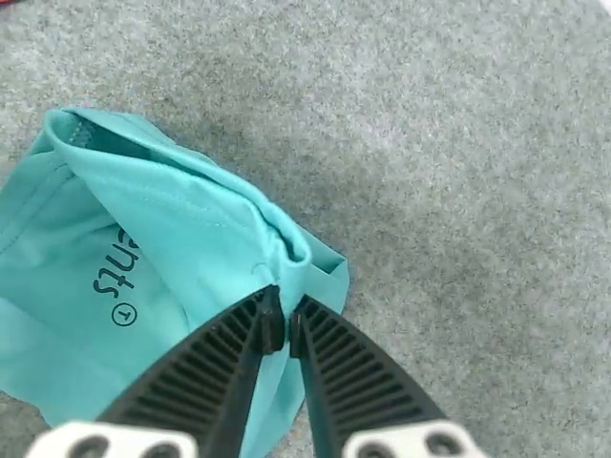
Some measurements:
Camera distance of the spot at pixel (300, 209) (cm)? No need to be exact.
24 cm
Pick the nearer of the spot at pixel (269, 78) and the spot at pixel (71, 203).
the spot at pixel (71, 203)
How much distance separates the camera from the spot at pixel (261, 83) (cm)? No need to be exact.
23 cm
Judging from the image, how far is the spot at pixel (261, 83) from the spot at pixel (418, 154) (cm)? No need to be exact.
10 cm
